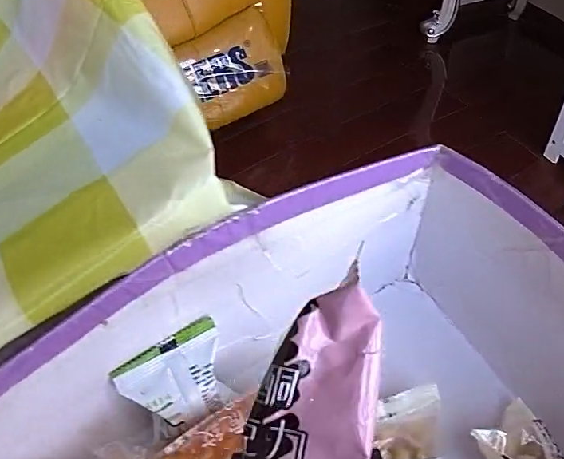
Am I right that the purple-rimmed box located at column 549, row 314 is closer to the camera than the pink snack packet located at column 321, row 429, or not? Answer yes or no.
no
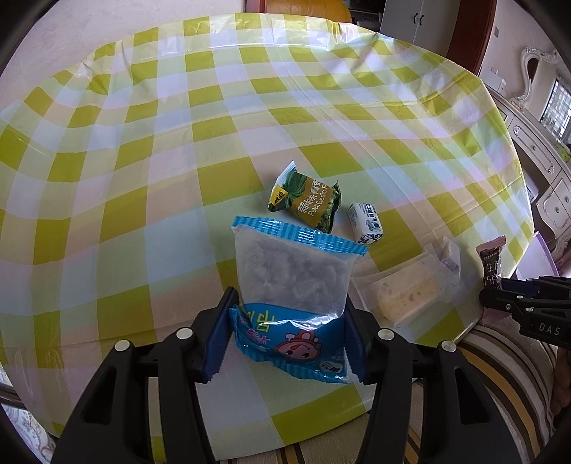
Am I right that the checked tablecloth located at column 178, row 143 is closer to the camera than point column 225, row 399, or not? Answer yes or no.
no
